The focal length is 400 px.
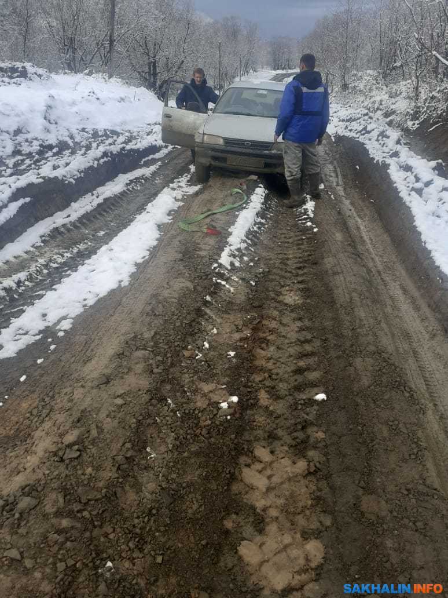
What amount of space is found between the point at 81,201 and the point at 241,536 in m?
5.86

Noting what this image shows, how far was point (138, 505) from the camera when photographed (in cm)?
217

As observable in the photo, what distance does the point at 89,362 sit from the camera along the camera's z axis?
10.5ft

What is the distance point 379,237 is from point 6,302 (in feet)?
15.8

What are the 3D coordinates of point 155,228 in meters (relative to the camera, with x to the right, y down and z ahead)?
(-0.96, -0.99, 5.63)

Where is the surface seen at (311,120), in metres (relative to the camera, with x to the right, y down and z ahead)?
(1.35, -2.75, 6.19)

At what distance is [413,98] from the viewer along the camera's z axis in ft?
43.5

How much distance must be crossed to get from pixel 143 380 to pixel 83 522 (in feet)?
3.59

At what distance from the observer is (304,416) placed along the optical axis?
2766 mm

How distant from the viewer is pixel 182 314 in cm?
381

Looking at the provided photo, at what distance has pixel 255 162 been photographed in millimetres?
6934

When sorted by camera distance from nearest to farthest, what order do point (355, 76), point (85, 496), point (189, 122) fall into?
point (85, 496) < point (189, 122) < point (355, 76)

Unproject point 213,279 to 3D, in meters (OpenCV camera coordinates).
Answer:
(-0.11, -0.22, 4.41)

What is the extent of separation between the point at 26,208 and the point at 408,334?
518 cm

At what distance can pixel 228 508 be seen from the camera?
220 centimetres

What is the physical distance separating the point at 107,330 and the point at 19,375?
782 millimetres

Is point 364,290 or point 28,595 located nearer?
point 28,595

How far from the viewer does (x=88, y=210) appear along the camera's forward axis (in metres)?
6.23

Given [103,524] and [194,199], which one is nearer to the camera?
[103,524]

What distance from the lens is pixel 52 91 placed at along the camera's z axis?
38.3 ft

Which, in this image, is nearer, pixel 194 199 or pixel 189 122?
pixel 194 199

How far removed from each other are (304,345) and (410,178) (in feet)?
16.5

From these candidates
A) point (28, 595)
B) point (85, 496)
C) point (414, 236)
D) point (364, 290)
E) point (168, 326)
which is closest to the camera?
point (28, 595)
